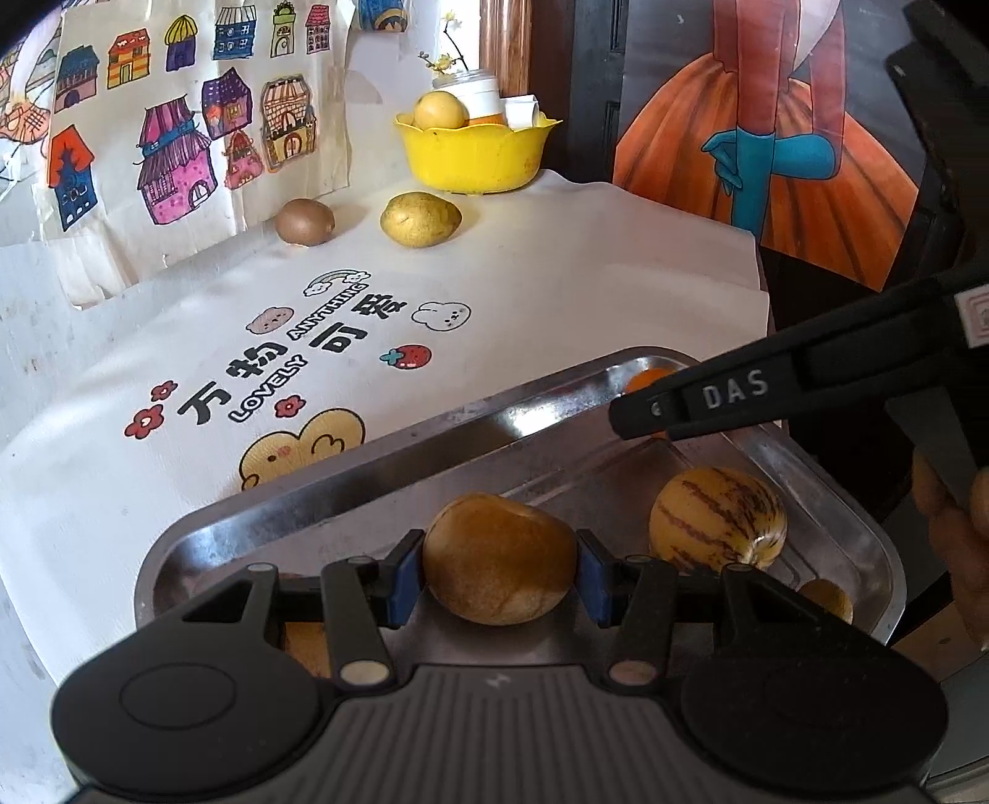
The span of the round brown russet-skinned fruit near (499, 562) from edge to edge is 4.6 centimetres.
Between the bowl near (489, 158) and the round brown russet-skinned fruit near (499, 562), the one that comes first in depth is the round brown russet-skinned fruit.
The tan fruit near (413, 219) sits 37.0 centimetres from the camera.
